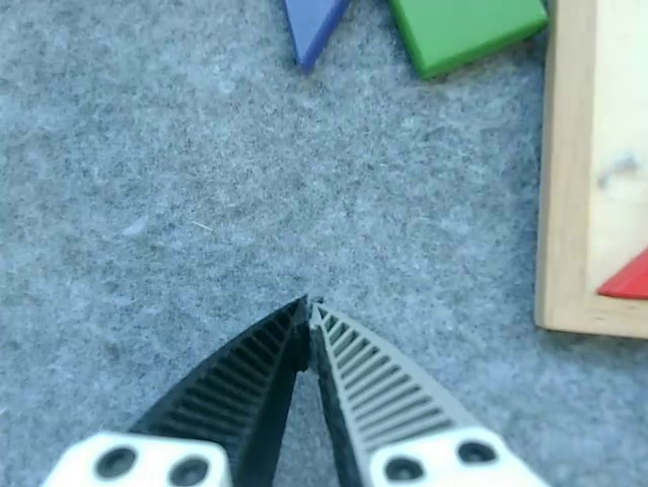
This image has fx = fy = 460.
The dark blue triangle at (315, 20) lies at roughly 5.1 inches from the camera.
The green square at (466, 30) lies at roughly 4.8 inches from the camera.
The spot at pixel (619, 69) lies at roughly 4.8 inches from the camera.
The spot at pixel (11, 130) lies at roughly 5.8 inches from the camera.
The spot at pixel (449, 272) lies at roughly 5.0 inches from the camera.
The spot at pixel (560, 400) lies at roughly 4.8 inches from the camera.
